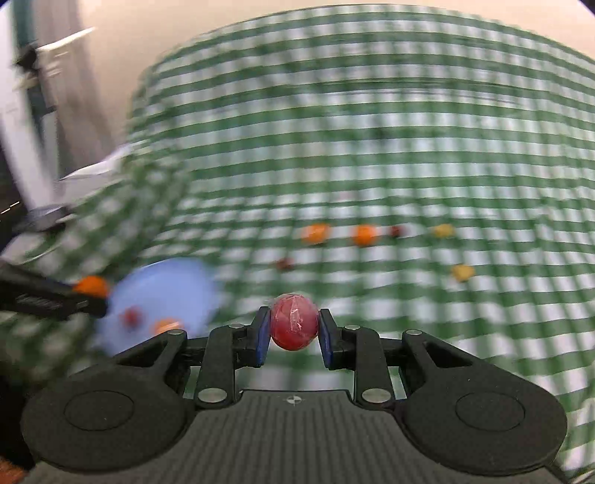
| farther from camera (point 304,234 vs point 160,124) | point 160,124 |
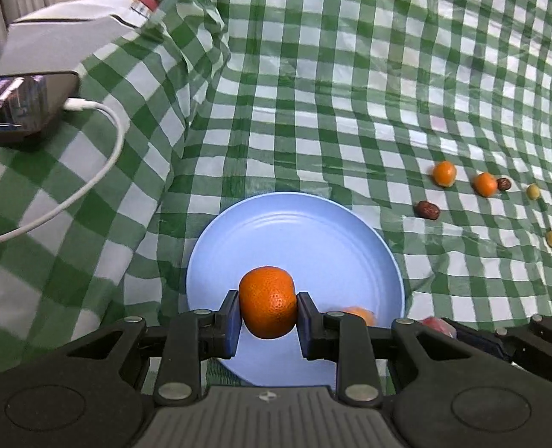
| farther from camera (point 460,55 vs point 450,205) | point 460,55 |
